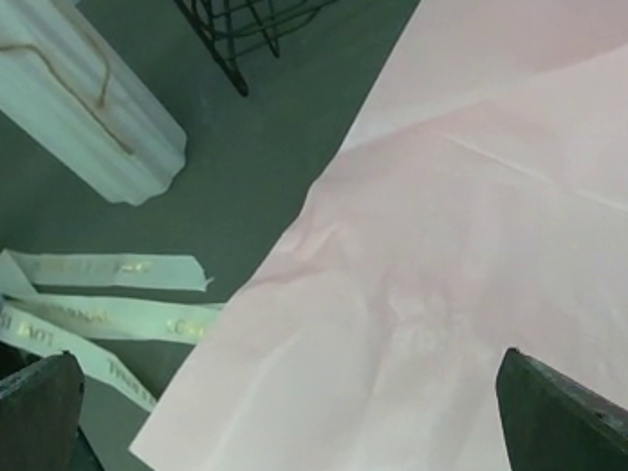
Query: Which of the surface at (213, 249) and the surface at (500, 470) is the camera farther from?
Result: Depth comparison of the surface at (213, 249) and the surface at (500, 470): the farther is the surface at (213, 249).
Query: which is deeper the surface at (94, 203) or the surface at (401, 51)
Result: Out of the surface at (94, 203) and the surface at (401, 51), the one further from the camera is the surface at (94, 203).
Query: I want to know how far the surface at (401, 51) is from the surface at (500, 470).
Result: Straight-line distance, the surface at (401, 51) to the surface at (500, 470): 255 millimetres.
